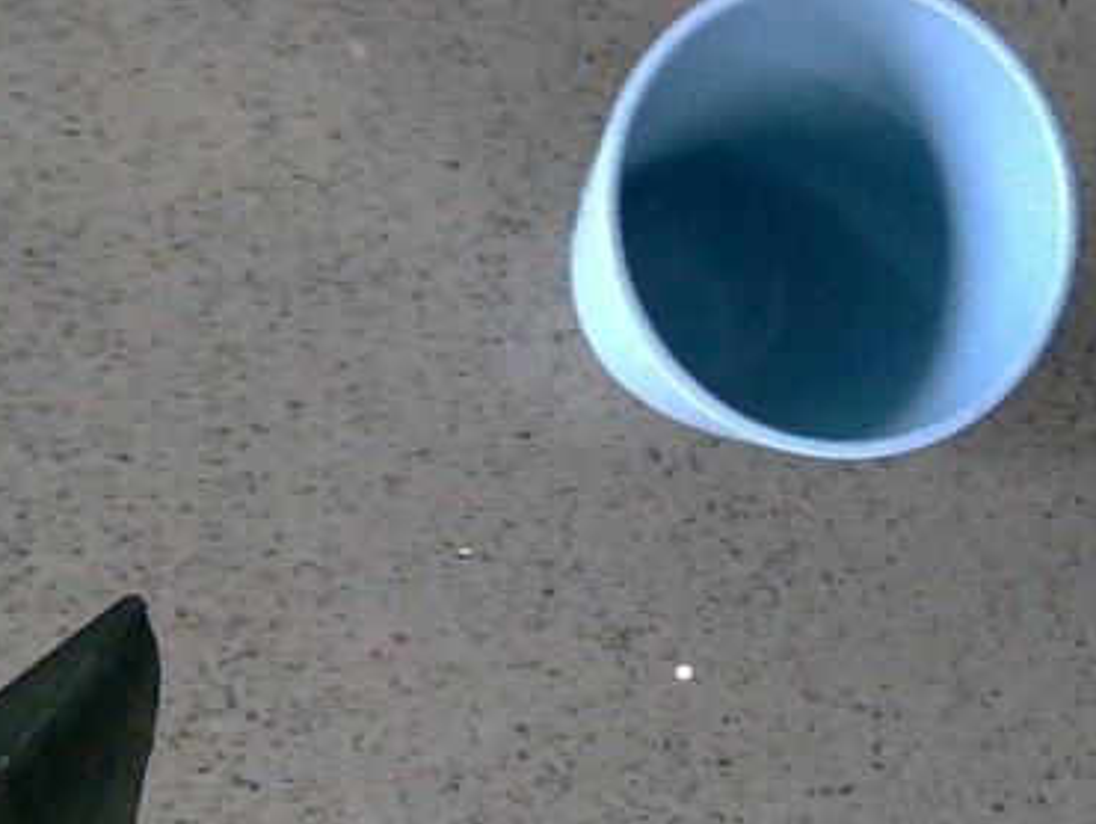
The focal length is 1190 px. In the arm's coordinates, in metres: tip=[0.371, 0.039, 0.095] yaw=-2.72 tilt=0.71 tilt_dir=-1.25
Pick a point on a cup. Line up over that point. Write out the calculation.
Cup: pixel (822, 244)
Going straight down, the gripper lands at: (486, 621)
Gap right in the picture: about 0.074 m
Gap up in the picture: about 0.087 m
Picture right, in the arm's axes = (cos(yaw), sin(yaw)) = (cos(-2.72), sin(-2.72)) = (-0.912, -0.409)
Picture up, in the arm's axes = (-sin(yaw), cos(yaw)) = (0.409, -0.912)
Move = gap right * picture right + gap up * picture up = 0.074 * (-0.912, -0.409) + 0.087 * (0.409, -0.912) = (-0.032, -0.110) m
New position = tip + move = (0.371, 0.039) + (-0.032, -0.110) = (0.339, -0.071) m
Distance to move = sqrt((-0.032)^2 + (-0.110)^2) = 0.115 m
Lined up before moving (within 0.02 m)? 0.115 >= 0.02, so no
